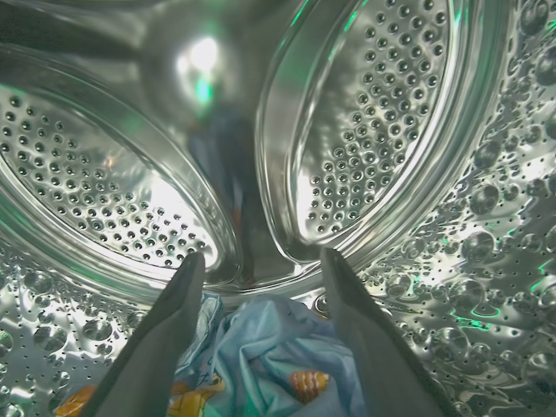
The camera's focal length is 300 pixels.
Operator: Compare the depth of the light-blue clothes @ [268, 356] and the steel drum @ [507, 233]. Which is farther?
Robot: The steel drum is further away.
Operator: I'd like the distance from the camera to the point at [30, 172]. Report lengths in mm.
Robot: Somewhere near 285 millimeters.
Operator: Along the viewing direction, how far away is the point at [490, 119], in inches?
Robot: Looks like 10.2 inches.
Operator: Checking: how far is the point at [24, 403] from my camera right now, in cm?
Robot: 18.9 centimeters from the camera.
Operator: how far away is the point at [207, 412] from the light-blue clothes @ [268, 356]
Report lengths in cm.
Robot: Roughly 3.5 centimeters in a straight line.
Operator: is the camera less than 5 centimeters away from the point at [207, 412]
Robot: no
